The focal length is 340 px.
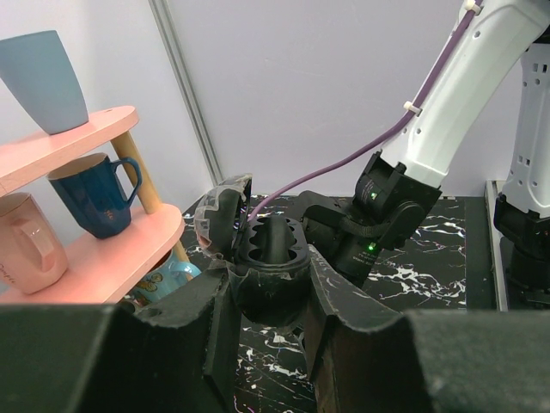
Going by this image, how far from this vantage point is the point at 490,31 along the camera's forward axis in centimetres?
27.8

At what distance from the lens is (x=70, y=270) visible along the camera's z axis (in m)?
0.450

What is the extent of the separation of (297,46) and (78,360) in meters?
0.822

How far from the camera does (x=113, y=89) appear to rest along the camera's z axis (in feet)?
2.430

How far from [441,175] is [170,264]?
39.2cm

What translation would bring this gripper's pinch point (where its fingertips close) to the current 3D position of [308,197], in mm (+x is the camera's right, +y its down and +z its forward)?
(37, -32, 211)

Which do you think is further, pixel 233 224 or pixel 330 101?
pixel 330 101

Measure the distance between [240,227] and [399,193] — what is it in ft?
0.878

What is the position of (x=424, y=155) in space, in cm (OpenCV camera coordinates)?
(14.6, -5.4, 32.8)

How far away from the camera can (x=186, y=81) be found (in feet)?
2.973

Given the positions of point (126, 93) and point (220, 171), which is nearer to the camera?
point (126, 93)

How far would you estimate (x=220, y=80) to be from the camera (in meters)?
0.880

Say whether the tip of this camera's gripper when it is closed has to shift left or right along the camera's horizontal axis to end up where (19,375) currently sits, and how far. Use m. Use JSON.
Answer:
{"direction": "left", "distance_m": 0.021}

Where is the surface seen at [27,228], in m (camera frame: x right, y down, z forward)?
(-0.283, 0.021, 0.376)

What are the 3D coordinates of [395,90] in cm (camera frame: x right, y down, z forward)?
(25.9, -25.8, 72.3)

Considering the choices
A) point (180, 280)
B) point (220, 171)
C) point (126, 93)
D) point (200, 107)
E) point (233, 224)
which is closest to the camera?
point (233, 224)

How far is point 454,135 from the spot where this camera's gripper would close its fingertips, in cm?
26.4

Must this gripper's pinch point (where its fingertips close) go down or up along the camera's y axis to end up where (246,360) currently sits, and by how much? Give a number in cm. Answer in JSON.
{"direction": "down", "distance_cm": 20.5}

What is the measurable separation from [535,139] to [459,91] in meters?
0.139

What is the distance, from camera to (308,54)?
29.70 inches

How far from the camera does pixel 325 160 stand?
883 mm

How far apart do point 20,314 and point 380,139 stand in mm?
391

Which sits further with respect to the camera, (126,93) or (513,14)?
(126,93)

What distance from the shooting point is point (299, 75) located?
31.02 inches

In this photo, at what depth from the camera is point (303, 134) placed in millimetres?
868

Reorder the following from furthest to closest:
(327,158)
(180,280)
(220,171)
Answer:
(220,171), (327,158), (180,280)
